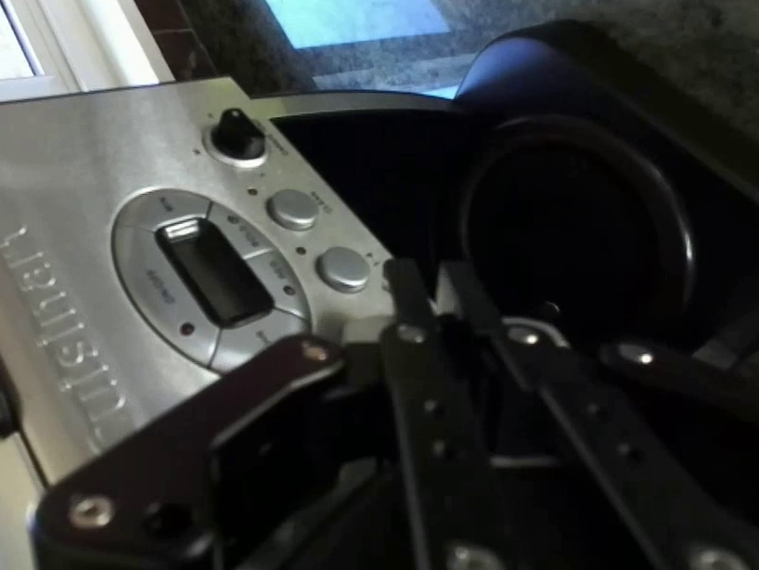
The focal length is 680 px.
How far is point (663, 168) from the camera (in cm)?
30.7
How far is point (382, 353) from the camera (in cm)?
12.3
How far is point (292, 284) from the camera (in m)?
0.170
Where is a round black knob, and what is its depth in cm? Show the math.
Pixel: (236, 136)
Edges: (217, 123), (265, 150)
Span in the image = √((265 − 217)² + (150 − 123)²) = 55 px
Real span ≈ 1.6 cm
Depth = focal length × real span / span in the image = 680 × 1.6 / 55 = 19.8 cm
